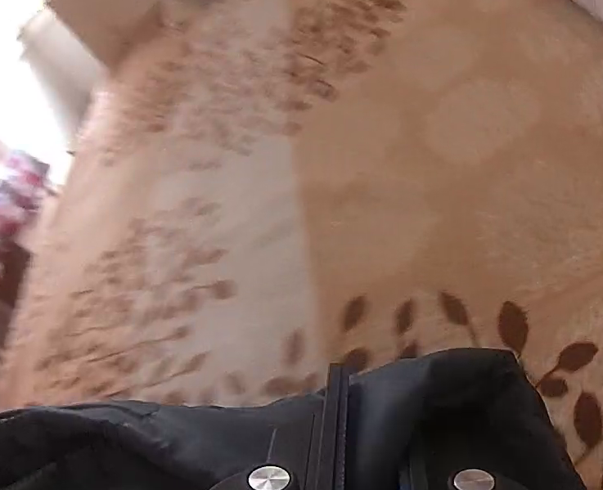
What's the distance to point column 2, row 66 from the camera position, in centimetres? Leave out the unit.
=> 281.1
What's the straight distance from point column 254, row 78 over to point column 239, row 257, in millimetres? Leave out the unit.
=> 344
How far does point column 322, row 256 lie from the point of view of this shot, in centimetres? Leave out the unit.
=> 41.4
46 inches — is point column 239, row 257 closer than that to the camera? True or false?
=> true
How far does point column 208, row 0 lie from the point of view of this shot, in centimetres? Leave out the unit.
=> 124.3
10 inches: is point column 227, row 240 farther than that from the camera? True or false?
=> true
